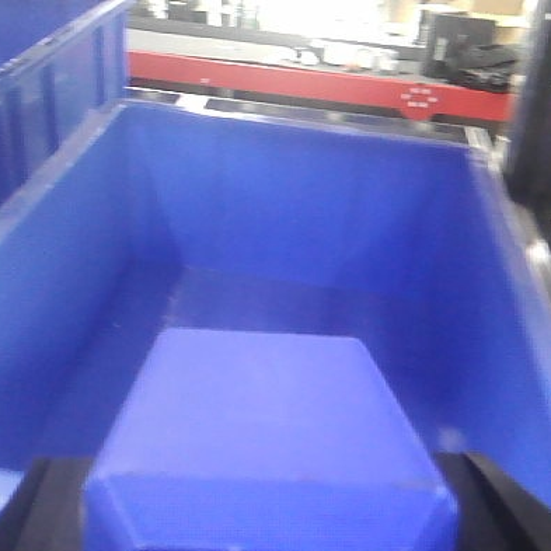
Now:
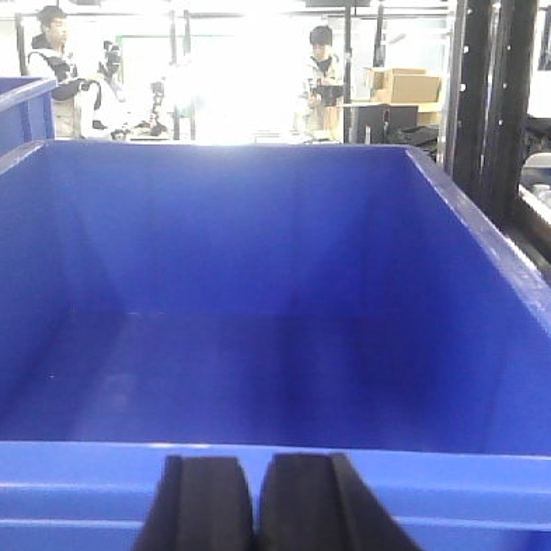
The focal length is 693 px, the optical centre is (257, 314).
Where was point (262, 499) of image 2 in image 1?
on the gripper
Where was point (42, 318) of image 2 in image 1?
[110, 273]
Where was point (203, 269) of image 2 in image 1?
[260, 237]
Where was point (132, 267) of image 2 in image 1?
[194, 227]
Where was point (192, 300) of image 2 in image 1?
[246, 264]
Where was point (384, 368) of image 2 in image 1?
[416, 358]
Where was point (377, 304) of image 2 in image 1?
[419, 290]
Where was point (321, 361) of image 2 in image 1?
hidden
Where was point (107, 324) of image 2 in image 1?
[166, 278]
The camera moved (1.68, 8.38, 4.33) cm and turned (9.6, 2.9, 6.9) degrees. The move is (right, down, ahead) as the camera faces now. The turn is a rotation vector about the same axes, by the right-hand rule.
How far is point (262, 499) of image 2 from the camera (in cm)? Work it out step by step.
Same point in image 1: it moves with the camera, so can't triangulate
Estimated depth: about 9.6 cm
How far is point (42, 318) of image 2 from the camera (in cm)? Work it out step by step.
Same point in image 1: (110, 273)
Lens distortion: small
Corrected for the turn = (110, 273) rotated by (-9.6, -2.9, -6.9) degrees = (75, 410)
Shift in y = 410 - 318 = 92 px
Pixels from centre = 410 - 314 = 96 px
Depth = (focal length * move down - pixels from centre * move ahead) / shift = (693 * 8.38 - 96 * 4.33) / 92 = (5807.34 - 415.68) / 92 = 5391.66 / 92 = 58.6 cm
